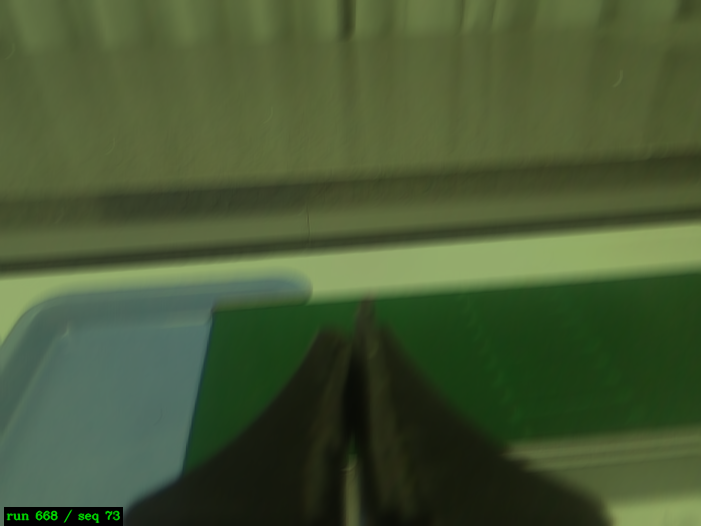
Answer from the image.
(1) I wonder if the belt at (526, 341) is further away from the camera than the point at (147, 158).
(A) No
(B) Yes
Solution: A
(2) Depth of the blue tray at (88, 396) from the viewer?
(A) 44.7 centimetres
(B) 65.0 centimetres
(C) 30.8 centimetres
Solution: A
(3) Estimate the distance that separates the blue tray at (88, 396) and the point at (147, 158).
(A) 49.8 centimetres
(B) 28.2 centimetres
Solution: B
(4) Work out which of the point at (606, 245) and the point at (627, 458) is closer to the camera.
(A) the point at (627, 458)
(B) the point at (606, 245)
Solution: A
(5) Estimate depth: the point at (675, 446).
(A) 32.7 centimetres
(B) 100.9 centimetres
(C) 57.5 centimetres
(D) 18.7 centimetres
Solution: A
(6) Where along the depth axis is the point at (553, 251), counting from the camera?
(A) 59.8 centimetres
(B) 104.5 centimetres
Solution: A
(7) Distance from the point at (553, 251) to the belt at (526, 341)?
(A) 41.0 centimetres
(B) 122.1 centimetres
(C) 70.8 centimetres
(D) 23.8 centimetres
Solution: D
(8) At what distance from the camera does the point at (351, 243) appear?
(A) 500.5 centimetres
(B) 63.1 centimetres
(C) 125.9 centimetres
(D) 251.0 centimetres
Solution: B
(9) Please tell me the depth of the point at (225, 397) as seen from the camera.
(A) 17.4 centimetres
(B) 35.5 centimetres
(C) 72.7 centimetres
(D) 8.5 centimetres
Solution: B
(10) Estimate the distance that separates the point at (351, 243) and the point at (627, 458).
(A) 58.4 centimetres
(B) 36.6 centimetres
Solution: B
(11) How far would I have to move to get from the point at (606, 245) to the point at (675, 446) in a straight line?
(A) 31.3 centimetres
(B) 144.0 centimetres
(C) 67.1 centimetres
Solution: A
